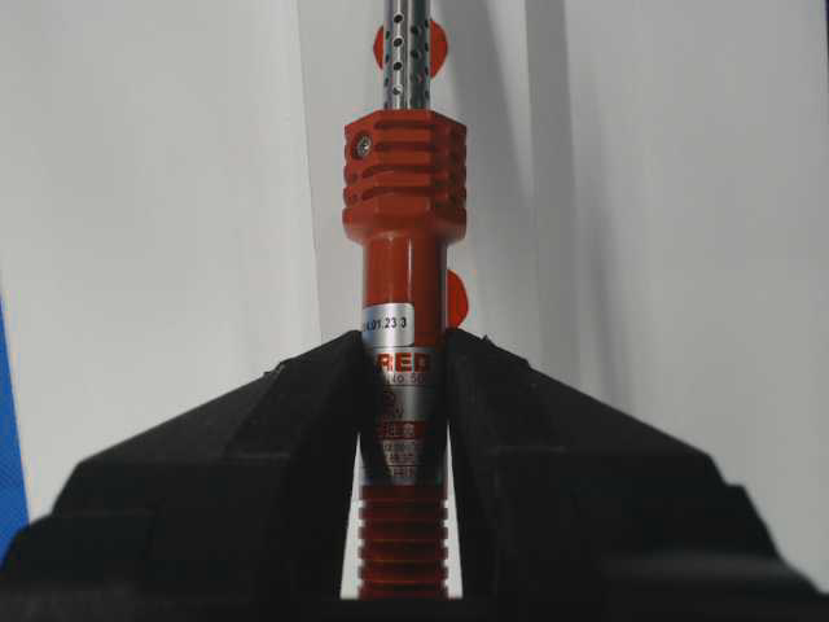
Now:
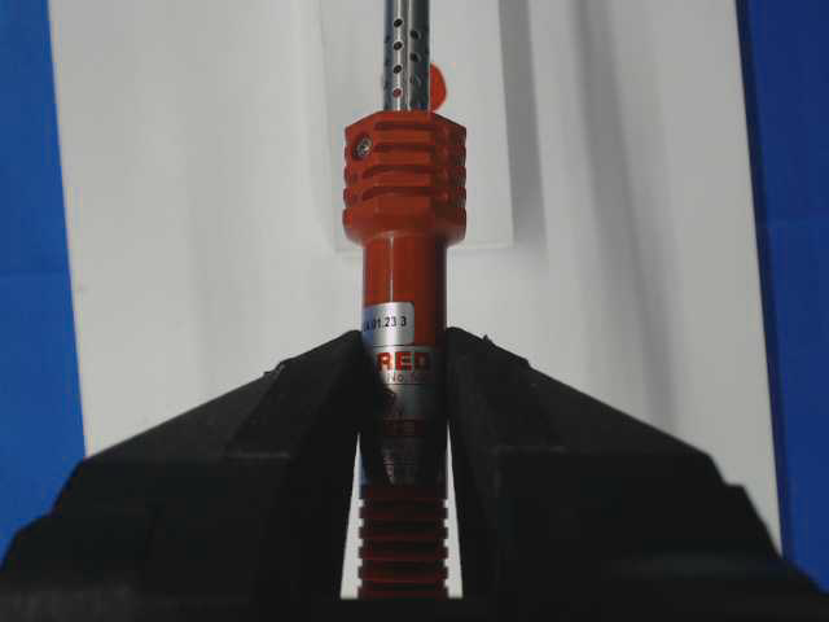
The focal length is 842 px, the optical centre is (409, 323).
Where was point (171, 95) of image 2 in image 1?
[140, 280]
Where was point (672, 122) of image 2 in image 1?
[749, 302]
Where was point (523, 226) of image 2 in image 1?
hidden
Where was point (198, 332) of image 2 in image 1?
hidden
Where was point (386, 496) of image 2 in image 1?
moved
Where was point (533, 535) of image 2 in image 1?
on the gripper
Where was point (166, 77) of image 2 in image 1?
[133, 258]
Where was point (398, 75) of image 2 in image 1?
moved
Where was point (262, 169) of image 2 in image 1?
[251, 367]
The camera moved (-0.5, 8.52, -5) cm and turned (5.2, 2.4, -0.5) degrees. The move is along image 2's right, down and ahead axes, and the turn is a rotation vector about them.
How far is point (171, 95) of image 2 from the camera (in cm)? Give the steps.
In image 1: (140, 280)
Lens distortion: small
Without the rotation = (140, 280) rotated by (-5.2, -2.4, 0.5) degrees = (101, 354)
Shift in y = 354 − 95 = 259 px
Pixels from centre = 354 − 323 = 31 px
Depth = (focal length × move down − pixels from centre × move ahead) / shift = (842 × 8.52 − 31 × (-5)) / 259 = (7173.84 − (-155)) / 259 = 7328.84 / 259 = 28.3 cm
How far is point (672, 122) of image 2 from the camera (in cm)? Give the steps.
In image 1: (749, 302)
Lens distortion: small
Without the rotation = (749, 302) rotated by (-5.2, -2.4, 0.5) degrees = (709, 381)
Shift in y = 381 − 122 = 259 px
Pixels from centre = 381 − 323 = 58 px
Depth = (focal length × move down − pixels from centre × move ahead) / shift = (842 × 8.52 − 58 × (-5)) / 259 = (7173.84 − (-290)) / 259 = 7463.84 / 259 = 28.8 cm
